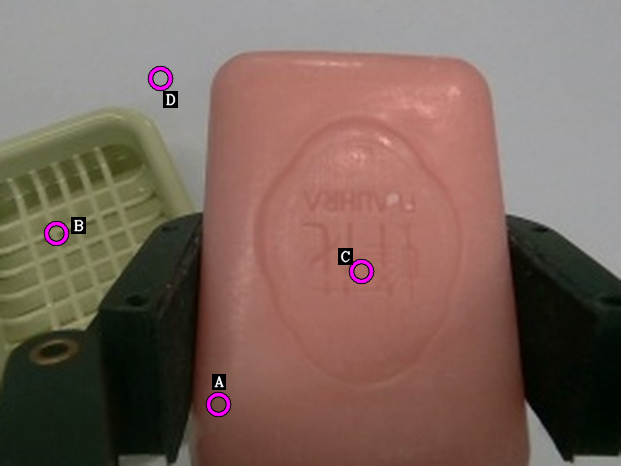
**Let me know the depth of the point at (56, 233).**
Around 19.8 cm

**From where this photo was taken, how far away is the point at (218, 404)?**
Around 7.4 cm

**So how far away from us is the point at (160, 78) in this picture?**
Around 25.3 cm

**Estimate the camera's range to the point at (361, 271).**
Around 7.5 cm

